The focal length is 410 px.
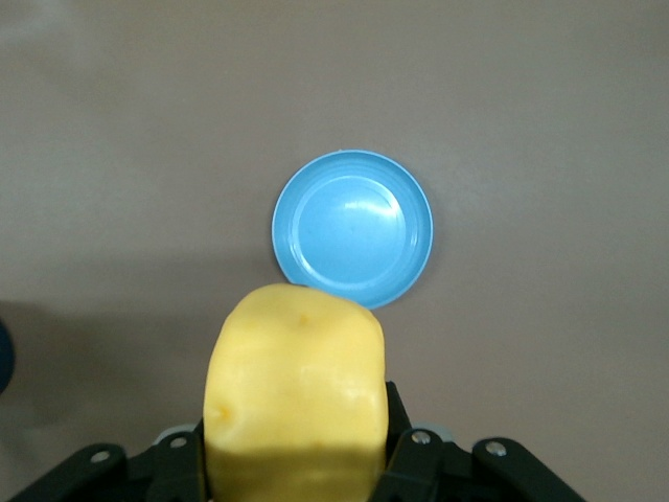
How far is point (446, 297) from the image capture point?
0.519 m

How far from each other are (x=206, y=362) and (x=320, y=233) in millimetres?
230

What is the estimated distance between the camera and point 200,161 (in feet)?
1.686

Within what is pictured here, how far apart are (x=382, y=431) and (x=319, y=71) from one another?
0.475 m

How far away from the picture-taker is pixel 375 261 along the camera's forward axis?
511mm

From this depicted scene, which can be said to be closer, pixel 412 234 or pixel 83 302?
pixel 412 234

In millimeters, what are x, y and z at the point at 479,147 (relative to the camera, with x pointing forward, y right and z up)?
(502, 177, 130)

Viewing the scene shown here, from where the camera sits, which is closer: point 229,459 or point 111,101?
point 229,459

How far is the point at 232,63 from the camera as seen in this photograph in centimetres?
50.2

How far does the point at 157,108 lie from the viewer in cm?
51.0

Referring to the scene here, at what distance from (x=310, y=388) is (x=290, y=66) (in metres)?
0.477

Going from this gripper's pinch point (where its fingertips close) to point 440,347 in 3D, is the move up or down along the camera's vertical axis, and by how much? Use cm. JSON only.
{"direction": "down", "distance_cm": 6.4}

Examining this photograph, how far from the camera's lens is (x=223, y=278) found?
52.6 cm

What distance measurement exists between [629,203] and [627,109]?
0.378 feet

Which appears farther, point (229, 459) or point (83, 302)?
point (83, 302)

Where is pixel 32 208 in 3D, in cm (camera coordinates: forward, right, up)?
(52.6, -39.9, 5.8)

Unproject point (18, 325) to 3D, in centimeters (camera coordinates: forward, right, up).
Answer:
(54.1, -43.0, -9.9)

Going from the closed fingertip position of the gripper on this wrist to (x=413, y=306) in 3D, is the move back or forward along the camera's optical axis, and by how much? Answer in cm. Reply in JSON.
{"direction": "forward", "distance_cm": 35.8}

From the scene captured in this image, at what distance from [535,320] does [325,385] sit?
487 mm

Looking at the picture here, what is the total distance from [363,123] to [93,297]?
42.0 cm

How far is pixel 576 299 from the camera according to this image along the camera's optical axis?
51.5cm

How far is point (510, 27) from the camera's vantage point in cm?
48.8

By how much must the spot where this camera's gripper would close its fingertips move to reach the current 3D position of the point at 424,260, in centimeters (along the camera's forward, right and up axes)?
(32.8, 11.8, 5.0)

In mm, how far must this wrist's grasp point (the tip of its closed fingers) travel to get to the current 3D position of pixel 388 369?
387

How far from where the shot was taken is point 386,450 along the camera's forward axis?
116 mm
